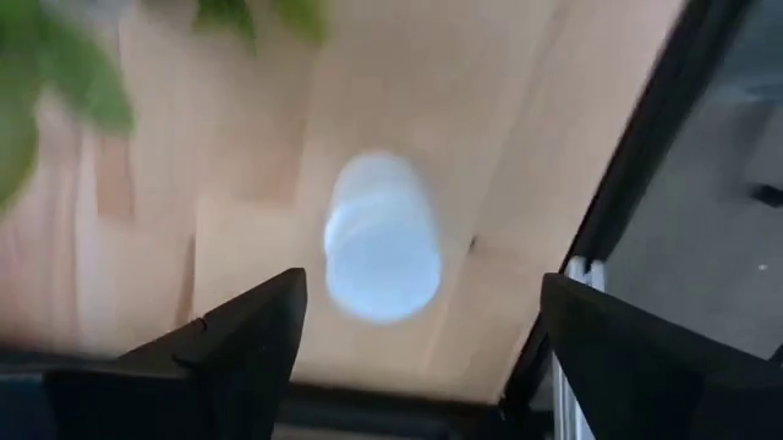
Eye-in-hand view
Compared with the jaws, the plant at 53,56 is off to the left.
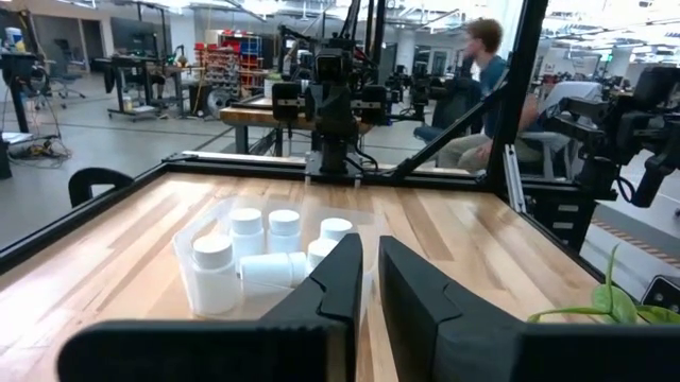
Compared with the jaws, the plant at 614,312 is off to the right.
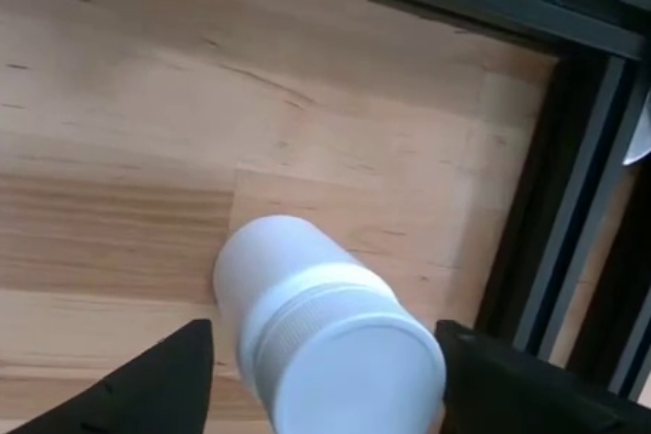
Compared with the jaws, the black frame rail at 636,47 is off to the right.
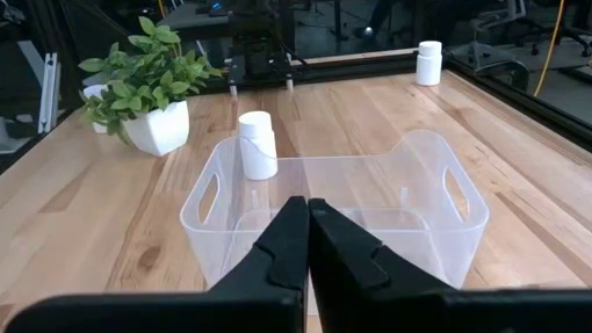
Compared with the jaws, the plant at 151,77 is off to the left.
